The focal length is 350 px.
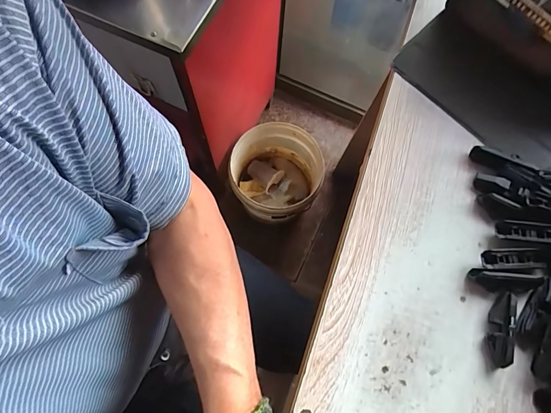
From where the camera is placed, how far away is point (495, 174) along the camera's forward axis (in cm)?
39.6

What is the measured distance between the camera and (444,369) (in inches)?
13.90

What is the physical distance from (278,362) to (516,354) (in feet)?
1.089

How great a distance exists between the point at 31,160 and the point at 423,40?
0.469 metres

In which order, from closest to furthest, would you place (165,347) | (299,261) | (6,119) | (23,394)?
1. (6,119)
2. (23,394)
3. (165,347)
4. (299,261)

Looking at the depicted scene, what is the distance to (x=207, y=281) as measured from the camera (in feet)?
1.030

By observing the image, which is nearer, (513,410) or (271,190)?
(513,410)

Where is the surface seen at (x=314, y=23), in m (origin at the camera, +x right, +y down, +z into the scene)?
(0.139, -0.646, 1.231)

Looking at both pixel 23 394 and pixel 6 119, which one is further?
pixel 23 394

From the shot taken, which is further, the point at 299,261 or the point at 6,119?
the point at 299,261

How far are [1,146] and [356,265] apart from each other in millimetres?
317

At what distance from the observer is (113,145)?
0.258 metres

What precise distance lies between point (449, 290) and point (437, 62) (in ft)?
0.989

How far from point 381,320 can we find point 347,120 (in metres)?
0.979

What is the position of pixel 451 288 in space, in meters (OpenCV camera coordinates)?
(0.191, 0.089, 0.377)

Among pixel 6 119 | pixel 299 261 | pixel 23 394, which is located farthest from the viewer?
pixel 299 261

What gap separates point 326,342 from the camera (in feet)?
1.161

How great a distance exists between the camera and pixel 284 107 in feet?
4.127

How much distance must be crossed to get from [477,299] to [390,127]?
0.221 m

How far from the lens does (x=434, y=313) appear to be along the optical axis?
0.372 metres

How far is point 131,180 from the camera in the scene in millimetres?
274

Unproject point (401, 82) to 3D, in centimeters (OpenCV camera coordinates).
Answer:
(16.0, -15.8, 44.3)

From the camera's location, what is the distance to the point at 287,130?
1.000 meters
